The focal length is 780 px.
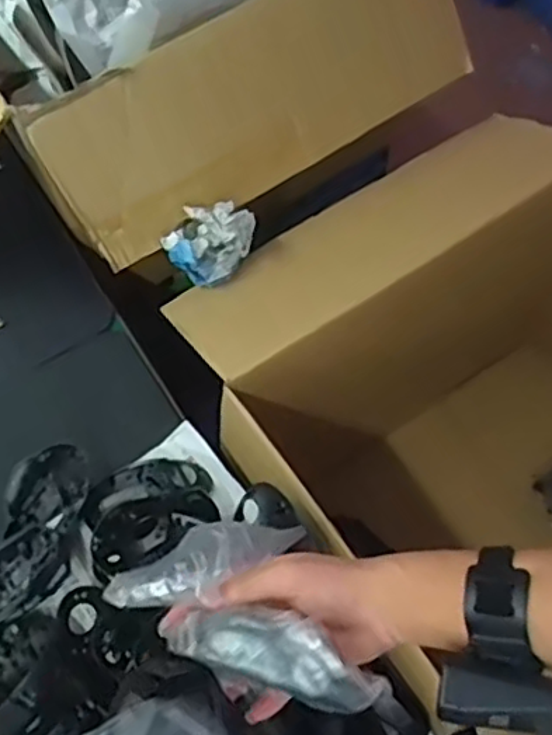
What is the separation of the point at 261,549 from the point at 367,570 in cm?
8.0

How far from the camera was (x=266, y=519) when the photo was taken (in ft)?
2.120

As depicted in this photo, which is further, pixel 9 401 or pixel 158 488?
pixel 9 401

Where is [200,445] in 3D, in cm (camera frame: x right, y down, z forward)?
(-7.3, 7.5, 75.8)

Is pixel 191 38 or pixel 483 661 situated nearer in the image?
pixel 483 661

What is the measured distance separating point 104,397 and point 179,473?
0.126 metres

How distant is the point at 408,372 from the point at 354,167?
364 mm

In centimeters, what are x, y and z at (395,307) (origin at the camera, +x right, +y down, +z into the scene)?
(16.5, -8.3, 107.9)

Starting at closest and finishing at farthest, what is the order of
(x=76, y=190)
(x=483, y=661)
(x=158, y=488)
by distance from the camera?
1. (x=483, y=661)
2. (x=158, y=488)
3. (x=76, y=190)

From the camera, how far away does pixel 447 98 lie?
1.736 m

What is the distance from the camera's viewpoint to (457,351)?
1.080m

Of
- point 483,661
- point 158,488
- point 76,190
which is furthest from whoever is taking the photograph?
point 76,190

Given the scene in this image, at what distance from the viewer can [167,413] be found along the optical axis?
2.593 feet

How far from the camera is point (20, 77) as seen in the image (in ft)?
3.101

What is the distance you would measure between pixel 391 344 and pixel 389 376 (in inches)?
1.94

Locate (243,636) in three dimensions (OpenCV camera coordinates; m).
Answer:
(-0.019, 0.154, 0.451)

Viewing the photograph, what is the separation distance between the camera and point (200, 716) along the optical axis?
42.1 centimetres

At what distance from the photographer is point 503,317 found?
1.030 m

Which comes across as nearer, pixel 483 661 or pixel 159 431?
pixel 483 661

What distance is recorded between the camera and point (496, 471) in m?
1.121

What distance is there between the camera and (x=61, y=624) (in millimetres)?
662

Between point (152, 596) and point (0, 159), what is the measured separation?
67.7cm

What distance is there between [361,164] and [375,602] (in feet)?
2.948
